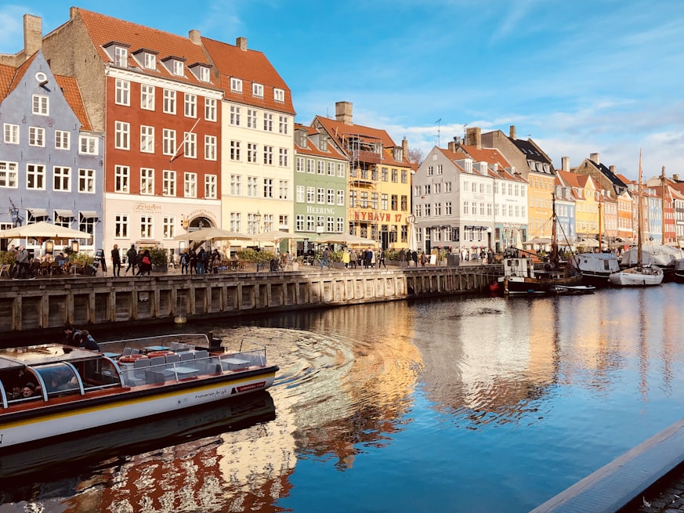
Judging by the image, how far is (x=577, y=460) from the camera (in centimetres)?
1330

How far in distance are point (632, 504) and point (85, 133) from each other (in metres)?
42.0

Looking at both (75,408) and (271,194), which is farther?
(271,194)

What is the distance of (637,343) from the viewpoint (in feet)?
94.4

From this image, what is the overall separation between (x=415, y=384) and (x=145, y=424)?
323 inches

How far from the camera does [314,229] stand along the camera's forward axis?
60364 millimetres

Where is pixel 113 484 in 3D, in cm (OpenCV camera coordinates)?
(-433, 432, 1243)

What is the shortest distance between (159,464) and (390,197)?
193ft

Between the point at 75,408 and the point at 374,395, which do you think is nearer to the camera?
the point at 75,408

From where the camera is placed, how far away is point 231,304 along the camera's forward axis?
36.7 metres

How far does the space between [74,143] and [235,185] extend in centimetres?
1365

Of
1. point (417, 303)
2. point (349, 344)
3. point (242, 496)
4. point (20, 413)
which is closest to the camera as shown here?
point (242, 496)

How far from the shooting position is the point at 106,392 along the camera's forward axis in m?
15.2

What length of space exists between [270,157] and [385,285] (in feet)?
52.4

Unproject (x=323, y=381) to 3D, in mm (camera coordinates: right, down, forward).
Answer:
(-563, 3899, 20522)

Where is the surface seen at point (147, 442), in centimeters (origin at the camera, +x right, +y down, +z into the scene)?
(-446, 426, 1504)

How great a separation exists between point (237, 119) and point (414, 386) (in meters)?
37.9

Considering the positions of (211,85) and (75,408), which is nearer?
(75,408)

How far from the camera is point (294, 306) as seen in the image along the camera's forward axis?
40.0 metres

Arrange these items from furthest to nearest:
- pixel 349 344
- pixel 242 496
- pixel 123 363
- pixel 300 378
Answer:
pixel 349 344 > pixel 300 378 > pixel 123 363 > pixel 242 496

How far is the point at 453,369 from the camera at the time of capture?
22894mm

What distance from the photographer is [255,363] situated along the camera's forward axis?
18706 mm

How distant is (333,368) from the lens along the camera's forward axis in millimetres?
22475
